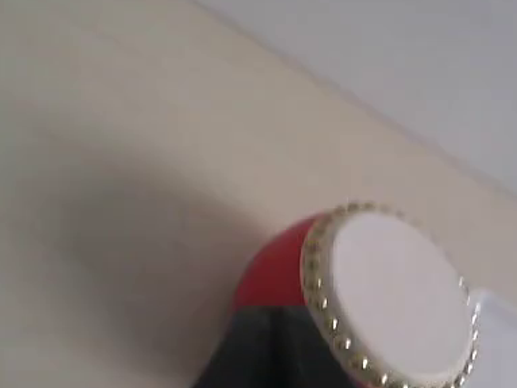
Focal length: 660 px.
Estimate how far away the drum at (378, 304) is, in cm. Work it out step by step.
Actual size ≈ 12.7 cm
Edge pixels: (282, 232), (469, 373)
Apparent size = √((469 − 282)² + (373 − 232)²) = 234 px
Distance = focal length × actual size / apparent size = 660 × 12.7 / 234 = 35.8 cm
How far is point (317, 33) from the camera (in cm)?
58.8
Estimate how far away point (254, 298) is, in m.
0.376
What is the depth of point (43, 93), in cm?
44.2
